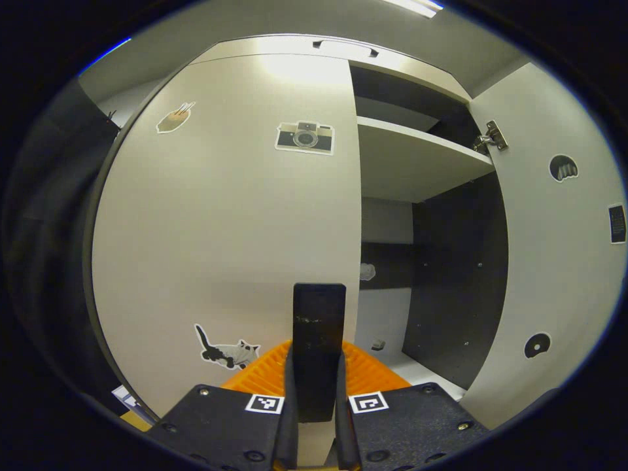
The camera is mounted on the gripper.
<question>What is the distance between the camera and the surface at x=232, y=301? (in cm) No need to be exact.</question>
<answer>around 14 cm</answer>
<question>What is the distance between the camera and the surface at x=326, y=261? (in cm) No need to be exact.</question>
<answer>around 15 cm</answer>
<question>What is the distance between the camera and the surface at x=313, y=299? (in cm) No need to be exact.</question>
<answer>around 11 cm</answer>
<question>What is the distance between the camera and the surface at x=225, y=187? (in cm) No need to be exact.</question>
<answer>around 15 cm</answer>
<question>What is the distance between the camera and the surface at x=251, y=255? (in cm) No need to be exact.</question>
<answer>around 15 cm</answer>
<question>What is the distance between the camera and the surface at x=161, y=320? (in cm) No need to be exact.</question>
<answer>around 13 cm</answer>
